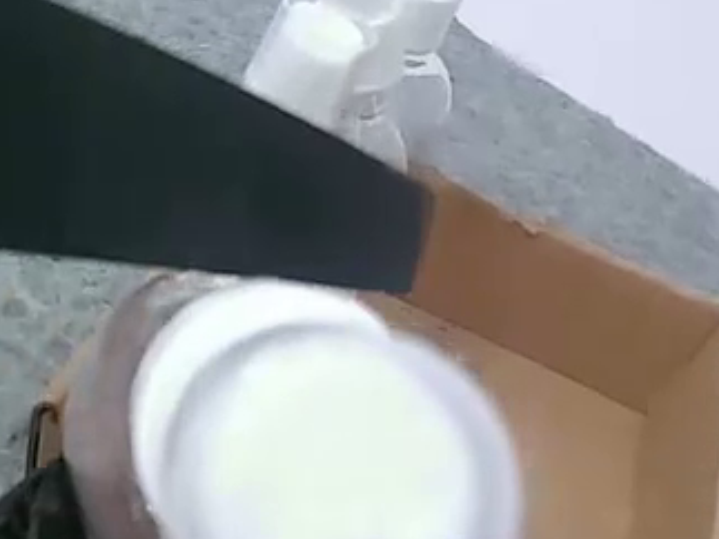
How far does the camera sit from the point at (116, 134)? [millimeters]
79 mm

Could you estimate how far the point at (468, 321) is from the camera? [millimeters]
326 mm

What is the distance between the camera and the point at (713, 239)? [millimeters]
426 mm

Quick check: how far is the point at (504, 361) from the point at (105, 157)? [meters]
0.256 m

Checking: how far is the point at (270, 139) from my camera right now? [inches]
3.5 in

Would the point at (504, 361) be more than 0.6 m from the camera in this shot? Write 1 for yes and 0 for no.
0

